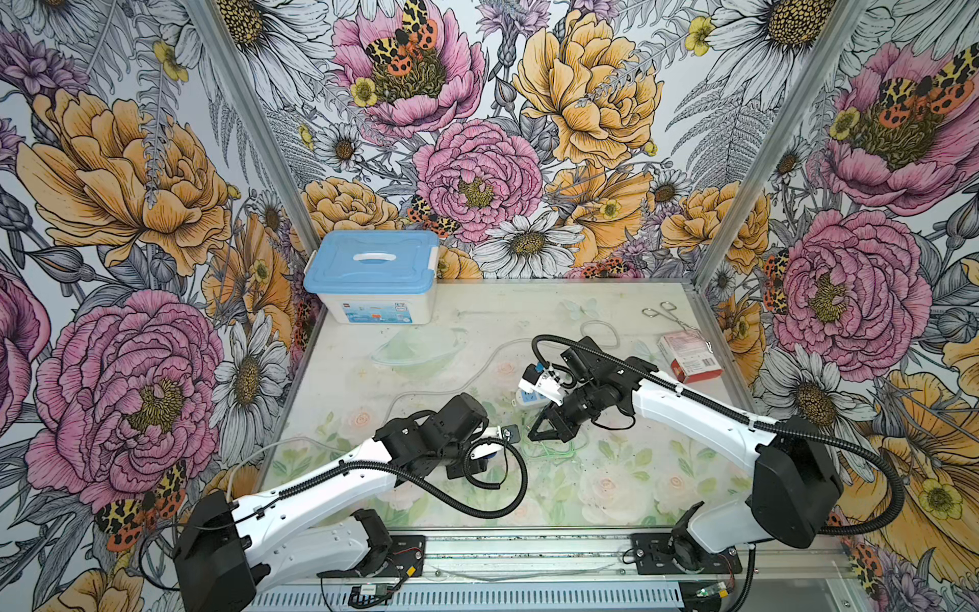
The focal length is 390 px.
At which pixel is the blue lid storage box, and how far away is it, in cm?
(363, 289), 99.0 cm
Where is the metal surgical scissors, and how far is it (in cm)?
(668, 308), 117.1 cm
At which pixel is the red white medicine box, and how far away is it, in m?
(691, 359), 1.002 m
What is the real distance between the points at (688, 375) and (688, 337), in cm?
12.5
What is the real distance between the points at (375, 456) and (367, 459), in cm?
1.0
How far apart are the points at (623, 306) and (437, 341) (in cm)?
57.6
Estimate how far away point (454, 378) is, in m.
1.011
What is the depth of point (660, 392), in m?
0.556
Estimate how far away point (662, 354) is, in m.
1.061
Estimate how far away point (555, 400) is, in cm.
71.5
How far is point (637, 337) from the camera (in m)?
1.105
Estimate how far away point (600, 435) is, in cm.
91.7
